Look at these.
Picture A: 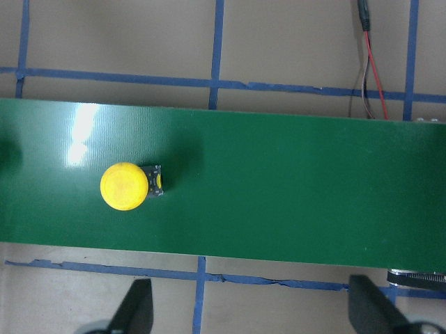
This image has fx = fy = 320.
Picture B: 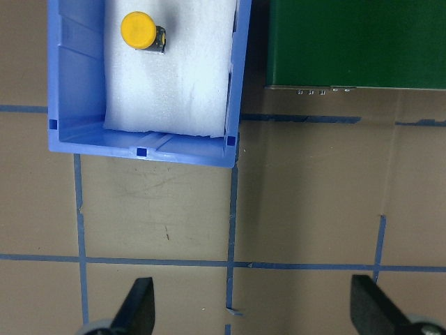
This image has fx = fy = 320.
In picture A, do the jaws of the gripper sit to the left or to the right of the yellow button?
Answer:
right
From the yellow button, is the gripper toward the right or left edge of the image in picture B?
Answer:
right
